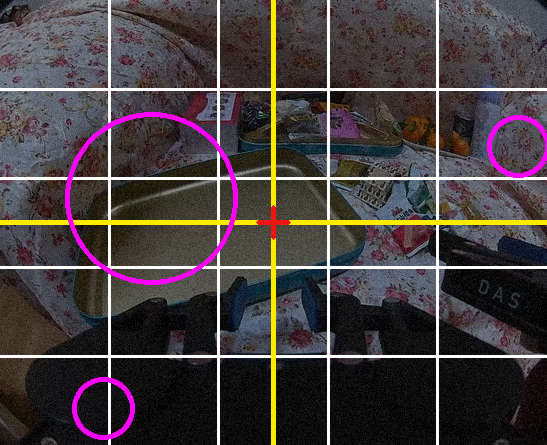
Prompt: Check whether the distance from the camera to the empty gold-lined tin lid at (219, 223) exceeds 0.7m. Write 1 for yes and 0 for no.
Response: 0

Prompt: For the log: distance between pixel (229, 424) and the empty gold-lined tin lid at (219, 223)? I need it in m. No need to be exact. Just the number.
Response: 0.28

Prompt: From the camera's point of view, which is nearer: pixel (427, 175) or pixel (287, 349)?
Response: pixel (287, 349)

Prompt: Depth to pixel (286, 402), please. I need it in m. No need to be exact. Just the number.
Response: 0.04

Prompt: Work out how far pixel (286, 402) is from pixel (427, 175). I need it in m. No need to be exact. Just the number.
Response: 0.45

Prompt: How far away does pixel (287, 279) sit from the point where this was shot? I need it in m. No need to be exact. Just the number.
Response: 0.22

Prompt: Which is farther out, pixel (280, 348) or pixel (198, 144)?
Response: pixel (198, 144)

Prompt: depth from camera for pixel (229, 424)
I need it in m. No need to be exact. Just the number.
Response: 0.04

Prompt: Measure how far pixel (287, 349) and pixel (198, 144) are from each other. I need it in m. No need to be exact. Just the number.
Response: 0.35

